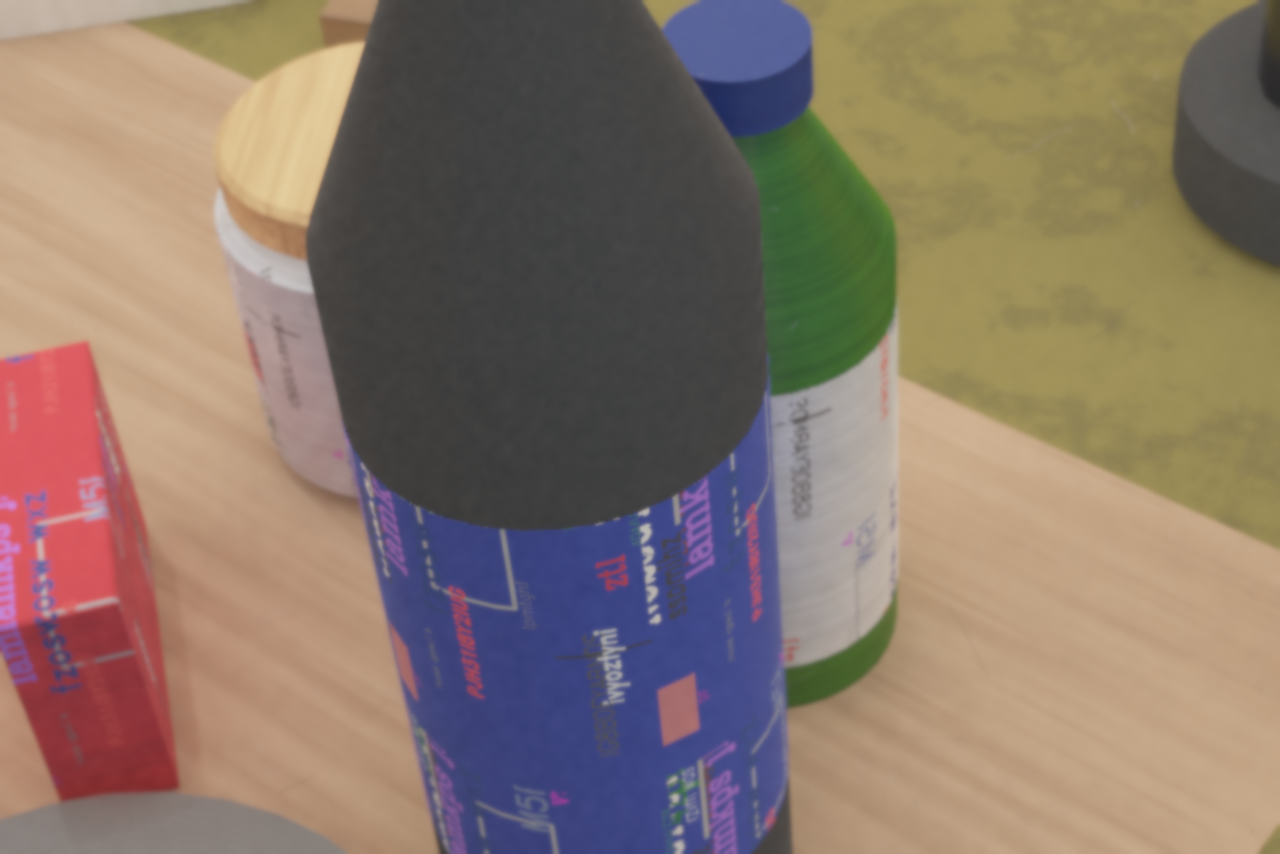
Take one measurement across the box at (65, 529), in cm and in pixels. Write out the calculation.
True size ≈ 10.7 cm
Edges: (42, 350), (100, 794)
Size in pixels = √((100 - 42)² + (794 - 350)²) = 448 px
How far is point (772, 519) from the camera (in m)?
0.432
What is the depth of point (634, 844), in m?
0.450
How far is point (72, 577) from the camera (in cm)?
50.9
